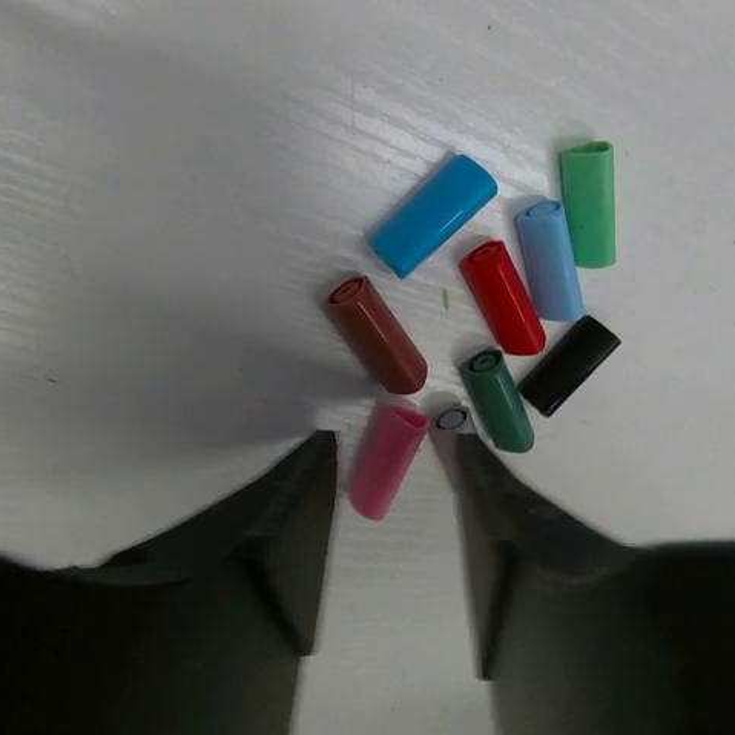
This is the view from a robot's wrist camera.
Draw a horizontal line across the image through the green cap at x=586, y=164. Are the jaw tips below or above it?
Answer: In the image, the jaw tips are below the green cap at x=586, y=164.
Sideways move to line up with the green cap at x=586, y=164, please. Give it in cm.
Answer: It comes to 4.7 cm to the right.
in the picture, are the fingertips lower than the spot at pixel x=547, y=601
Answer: No.
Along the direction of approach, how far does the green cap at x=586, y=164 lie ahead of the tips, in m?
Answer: 0.049 m.
